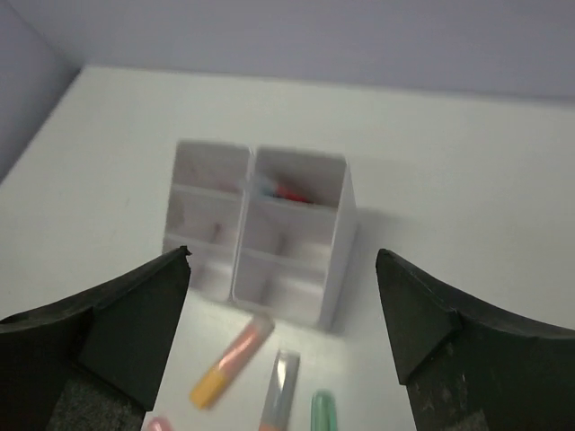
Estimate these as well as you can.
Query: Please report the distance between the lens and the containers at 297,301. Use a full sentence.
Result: From the lens, the containers at 297,301 is about 38.4 centimeters away.
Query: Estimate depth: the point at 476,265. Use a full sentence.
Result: From the lens, the point at 476,265 is about 38.4 centimeters away.
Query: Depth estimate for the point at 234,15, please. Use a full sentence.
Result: The point at 234,15 has a depth from the camera of 48.2 centimeters.
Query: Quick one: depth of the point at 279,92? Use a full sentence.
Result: The distance from the camera to the point at 279,92 is 58.0 centimeters.
